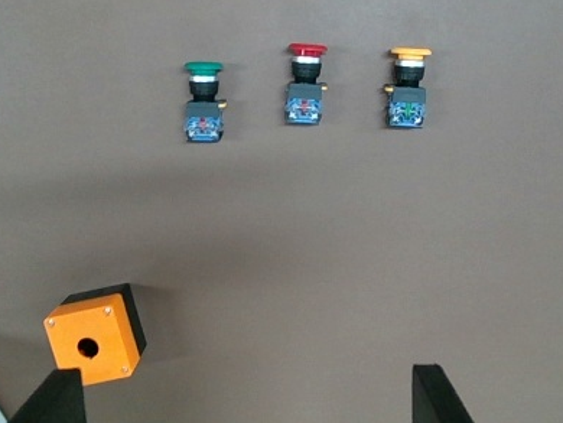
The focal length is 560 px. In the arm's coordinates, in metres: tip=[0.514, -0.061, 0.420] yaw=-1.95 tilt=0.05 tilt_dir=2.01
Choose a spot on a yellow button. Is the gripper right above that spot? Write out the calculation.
Yellow button: pixel (406, 83)
Spot straight below the gripper: (285, 166)
Offset right in the picture: about 0.122 m
Offset up in the picture: about 0.086 m
Picture right, in the arm's axes = (cos(yaw), sin(yaw)) = (cos(-1.95), sin(-1.95)) = (-0.370, -0.929)
Picture up, in the arm's axes = (-sin(yaw), cos(yaw)) = (0.929, -0.370)
Move = offset right * picture right + offset up * picture up = 0.122 * (-0.370, -0.929) + 0.086 * (0.929, -0.370) = (0.035, -0.145) m
Goal = tip + move = (0.514, -0.061) + (0.035, -0.145) = (0.549, -0.206) m
Distance to move = sqrt(0.035^2 + (-0.145)^2) = 0.149 m
Lined up (within 0.02 m)? 0.149 >= 0.02, so no
